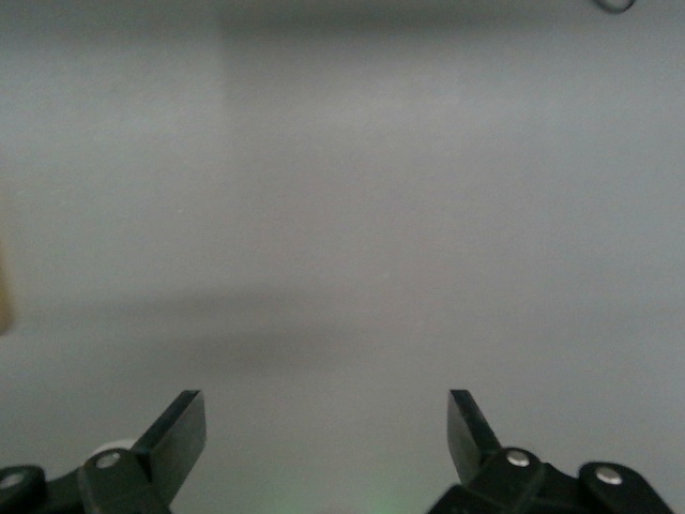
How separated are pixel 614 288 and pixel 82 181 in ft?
2.471

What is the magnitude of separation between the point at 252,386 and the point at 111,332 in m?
0.214

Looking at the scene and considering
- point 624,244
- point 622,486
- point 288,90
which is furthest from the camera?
point 624,244

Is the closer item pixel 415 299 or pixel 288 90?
pixel 288 90

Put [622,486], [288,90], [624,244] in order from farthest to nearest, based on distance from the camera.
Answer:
[624,244] → [288,90] → [622,486]

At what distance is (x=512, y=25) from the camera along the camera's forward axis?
1.694ft

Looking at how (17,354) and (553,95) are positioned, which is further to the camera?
(17,354)

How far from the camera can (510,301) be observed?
23.41 inches

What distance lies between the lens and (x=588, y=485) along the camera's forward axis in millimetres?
94

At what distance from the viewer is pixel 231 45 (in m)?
0.512

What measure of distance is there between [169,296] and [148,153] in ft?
0.637

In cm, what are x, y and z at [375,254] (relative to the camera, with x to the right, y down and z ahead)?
(4.1, -0.6, 57.4)

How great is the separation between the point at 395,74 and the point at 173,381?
1.734 feet

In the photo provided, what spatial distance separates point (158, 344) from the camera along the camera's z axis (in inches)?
23.37

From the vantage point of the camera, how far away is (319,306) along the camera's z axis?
58.8 cm

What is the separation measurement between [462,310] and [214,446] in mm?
428

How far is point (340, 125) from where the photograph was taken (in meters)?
0.537

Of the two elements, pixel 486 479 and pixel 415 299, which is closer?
pixel 486 479

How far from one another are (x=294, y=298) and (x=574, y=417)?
471 mm

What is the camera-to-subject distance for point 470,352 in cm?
61.0

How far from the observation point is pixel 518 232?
0.574m

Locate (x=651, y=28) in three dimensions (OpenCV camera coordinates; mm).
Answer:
(388, -292, 521)

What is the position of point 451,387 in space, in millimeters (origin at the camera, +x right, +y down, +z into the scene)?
(159, 193, 621)
